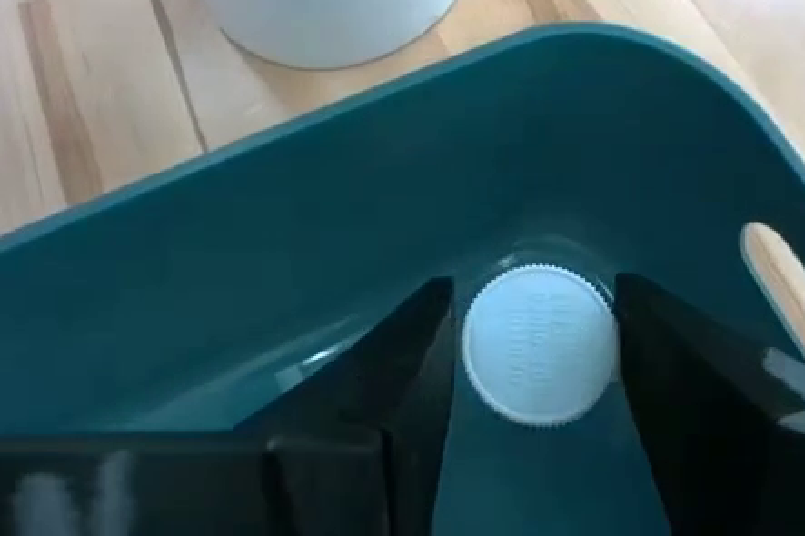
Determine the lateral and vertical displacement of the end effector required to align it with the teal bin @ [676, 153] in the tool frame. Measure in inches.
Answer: 1.1 to the right, 0.9 up
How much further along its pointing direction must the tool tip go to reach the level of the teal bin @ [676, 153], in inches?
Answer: 0.8
